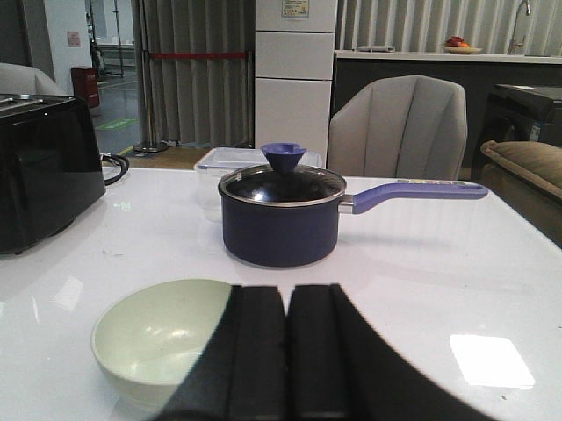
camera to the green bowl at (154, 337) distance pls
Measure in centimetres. 41.9 centimetres.
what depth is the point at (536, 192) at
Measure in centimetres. 137.8 centimetres.
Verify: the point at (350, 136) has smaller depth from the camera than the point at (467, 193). No.
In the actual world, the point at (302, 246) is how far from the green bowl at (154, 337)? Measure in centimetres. 20.4 centimetres.
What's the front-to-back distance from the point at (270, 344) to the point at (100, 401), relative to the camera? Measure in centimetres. 25.5 centimetres.
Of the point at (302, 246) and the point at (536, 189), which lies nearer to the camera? The point at (302, 246).
